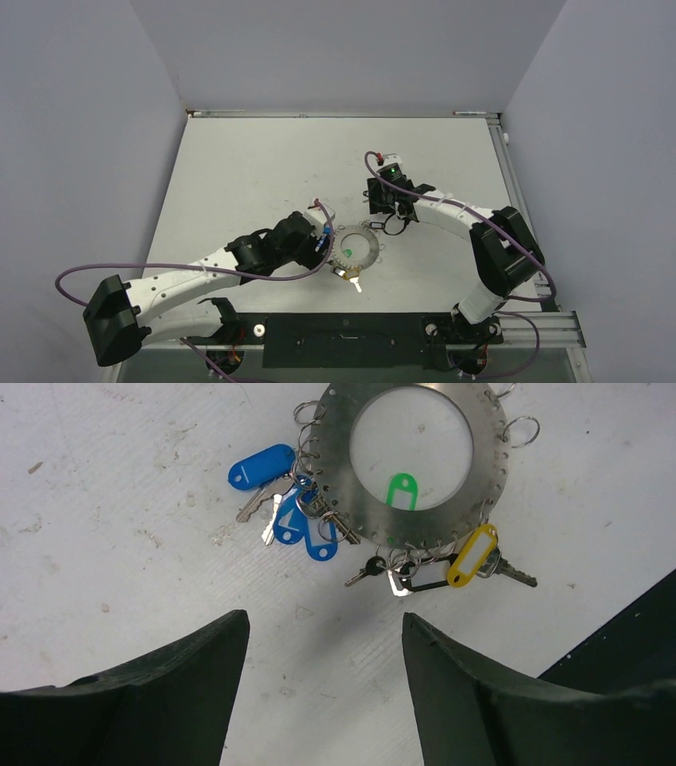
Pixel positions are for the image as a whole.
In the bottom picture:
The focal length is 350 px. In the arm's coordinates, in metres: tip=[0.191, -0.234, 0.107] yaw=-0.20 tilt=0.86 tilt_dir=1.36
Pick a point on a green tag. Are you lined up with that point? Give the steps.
Green tag: at (403, 490)
Where the gripper would land if lowered straight down: (327, 599)
Offset right in the picture ≈ 0.052 m
Offset up in the picture ≈ 0.077 m
Picture right, in the arm's axes = (cos(yaw), sin(yaw)) = (cos(-0.20), sin(-0.20)) = (0.980, -0.199)
Picture up, in the arm's axes = (-sin(yaw), cos(yaw)) = (0.199, 0.980)
Move = offset right × picture right + offset up × picture up = 0.052 × (0.980, -0.199) + 0.077 × (0.199, 0.980) = (0.066, 0.065) m
Target = tip + move = (0.191, -0.234) + (0.066, 0.065) = (0.257, -0.169) m
Distance to move = √(0.066² + 0.065²) = 0.093 m
Lined up (within 0.02 m)? 0.093 ≥ 0.02, so no
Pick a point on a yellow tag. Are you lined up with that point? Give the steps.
Yellow tag: at (472, 555)
Where the gripper would land if lowered straight down: (327, 599)
Offset right in the picture ≈ 0.099 m
Offset up in the picture ≈ 0.032 m
Picture right, in the arm's axes = (cos(yaw), sin(yaw)) = (cos(-0.20), sin(-0.20)) = (0.980, -0.199)
Picture up, in the arm's axes = (-sin(yaw), cos(yaw)) = (0.199, 0.980)
Move = offset right × picture right + offset up × picture up = 0.099 × (0.980, -0.199) + 0.032 × (0.199, 0.980) = (0.103, 0.012) m
Target = tip + move = (0.191, -0.234) + (0.103, 0.012) = (0.294, -0.222) m
Distance to move = √(0.103² + 0.012²) = 0.104 m
Lined up (within 0.02 m)? 0.104 ≥ 0.02, so no
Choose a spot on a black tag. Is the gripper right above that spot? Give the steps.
Black tag: at (423, 577)
Where the gripper would land if lowered straight down: (327, 599)
Offset right in the picture ≈ 0.067 m
Offset up in the picture ≈ 0.017 m
Picture right, in the arm's axes = (cos(yaw), sin(yaw)) = (cos(-0.20), sin(-0.20)) = (0.980, -0.199)
Picture up, in the arm's axes = (-sin(yaw), cos(yaw)) = (0.199, 0.980)
Move = offset right × picture right + offset up × picture up = 0.067 × (0.980, -0.199) + 0.017 × (0.199, 0.980) = (0.069, 0.003) m
Target = tip + move = (0.191, -0.234) + (0.069, 0.003) = (0.260, -0.231) m
Distance to move = √(0.069² + 0.003²) = 0.069 m
Lined up (within 0.02 m)? 0.069 ≥ 0.02, so no
